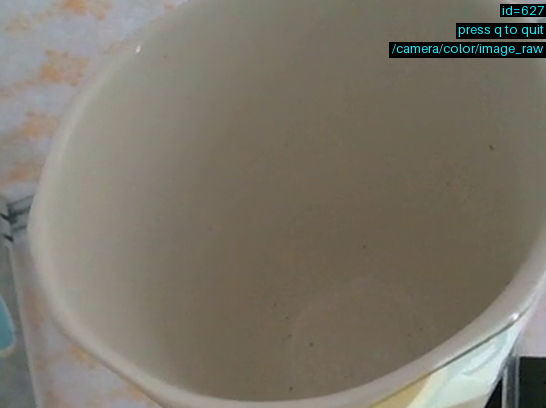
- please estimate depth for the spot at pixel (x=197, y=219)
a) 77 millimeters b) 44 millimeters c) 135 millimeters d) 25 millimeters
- c) 135 millimeters
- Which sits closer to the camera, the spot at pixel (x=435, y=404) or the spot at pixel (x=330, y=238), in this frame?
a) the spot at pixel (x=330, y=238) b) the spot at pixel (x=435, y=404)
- b) the spot at pixel (x=435, y=404)
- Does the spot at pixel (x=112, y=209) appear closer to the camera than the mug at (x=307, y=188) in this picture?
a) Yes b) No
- a) Yes
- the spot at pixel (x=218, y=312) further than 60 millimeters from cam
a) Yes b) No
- a) Yes
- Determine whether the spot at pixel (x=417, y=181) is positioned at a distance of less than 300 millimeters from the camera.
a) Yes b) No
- a) Yes
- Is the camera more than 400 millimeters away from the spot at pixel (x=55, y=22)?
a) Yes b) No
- a) Yes
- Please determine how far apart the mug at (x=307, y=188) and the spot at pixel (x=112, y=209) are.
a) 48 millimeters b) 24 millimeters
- a) 48 millimeters
